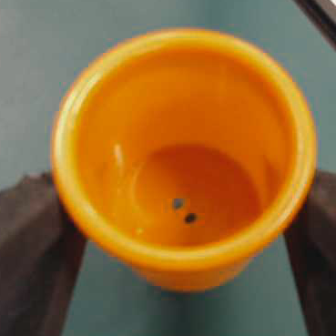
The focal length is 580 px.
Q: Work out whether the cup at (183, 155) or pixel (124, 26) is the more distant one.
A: pixel (124, 26)
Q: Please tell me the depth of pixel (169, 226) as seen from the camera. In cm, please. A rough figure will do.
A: 16
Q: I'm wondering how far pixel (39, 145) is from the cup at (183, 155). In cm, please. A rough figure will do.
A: 6
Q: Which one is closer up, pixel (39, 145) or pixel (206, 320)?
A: pixel (206, 320)
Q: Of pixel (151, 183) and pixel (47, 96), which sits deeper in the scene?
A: pixel (47, 96)
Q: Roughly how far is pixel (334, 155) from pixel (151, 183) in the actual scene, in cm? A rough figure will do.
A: 6
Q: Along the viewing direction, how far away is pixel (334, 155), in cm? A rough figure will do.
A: 18
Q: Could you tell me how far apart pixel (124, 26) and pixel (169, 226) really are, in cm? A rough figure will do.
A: 8
